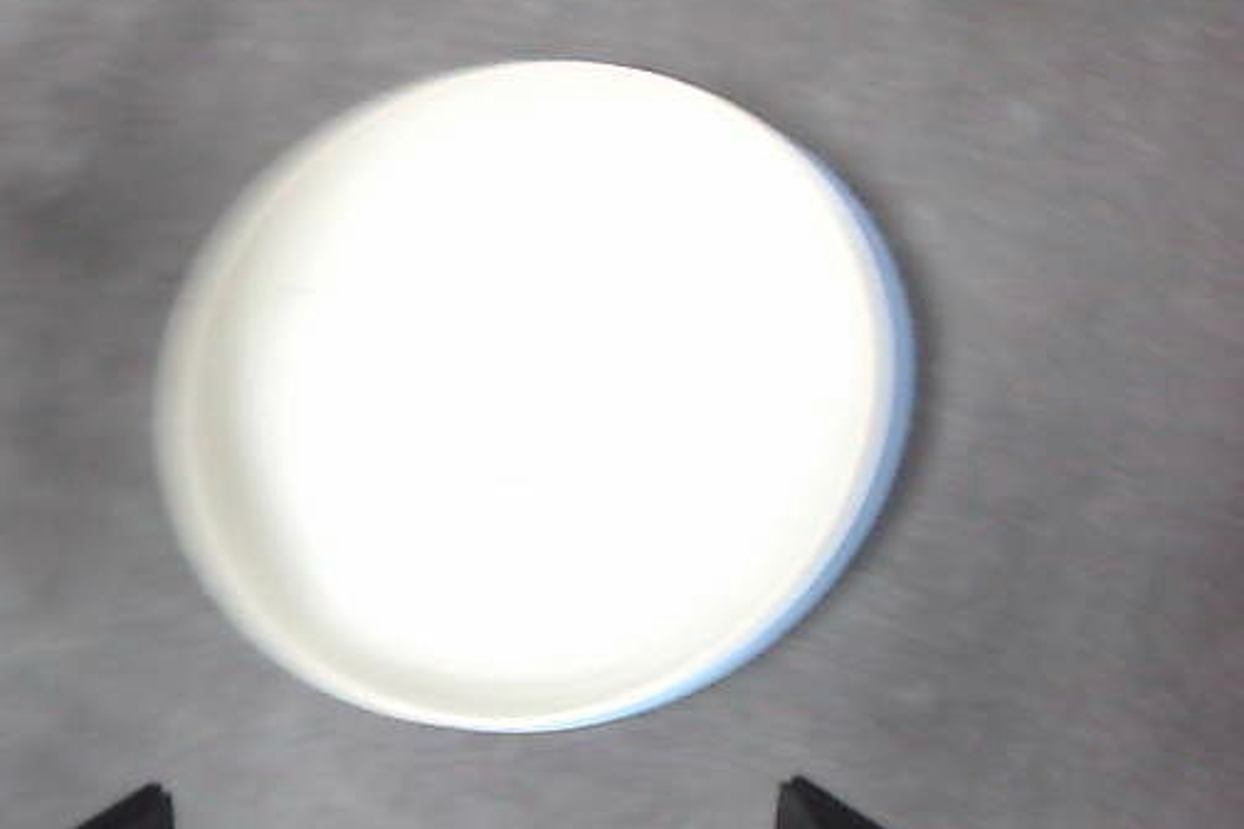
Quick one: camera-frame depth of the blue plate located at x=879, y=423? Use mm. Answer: 302mm.
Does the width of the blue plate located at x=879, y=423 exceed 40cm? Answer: No.
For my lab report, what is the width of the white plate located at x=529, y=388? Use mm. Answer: 242mm.
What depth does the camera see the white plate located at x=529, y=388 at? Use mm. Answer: 347mm.
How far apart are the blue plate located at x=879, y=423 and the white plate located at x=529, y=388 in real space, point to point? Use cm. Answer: 10.4cm.
